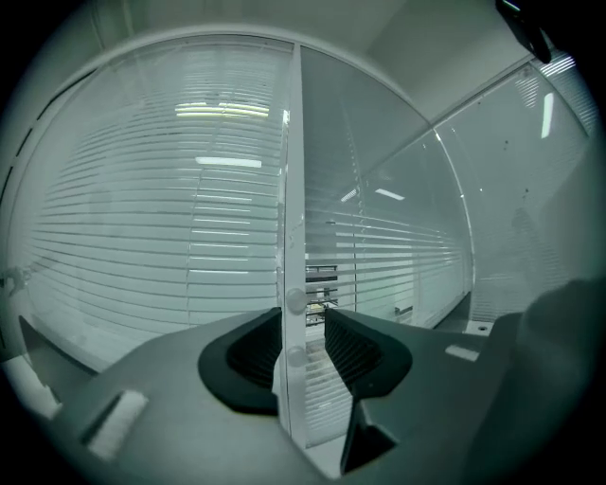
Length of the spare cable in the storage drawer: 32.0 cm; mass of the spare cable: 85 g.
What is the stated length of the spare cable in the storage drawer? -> The stated length of the spare cable is 32.0 cm.
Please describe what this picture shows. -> A fisheye view from a gripper with dark ribbed fingers shows a pale upright post in front of glass panels with horizontal blinds and reflected ceiling lights.
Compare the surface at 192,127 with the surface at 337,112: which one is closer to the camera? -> the surface at 192,127
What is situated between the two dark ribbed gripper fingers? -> A pale upright post.
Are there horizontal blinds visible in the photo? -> Yes, there are.
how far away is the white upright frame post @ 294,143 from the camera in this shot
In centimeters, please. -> 21.4 cm
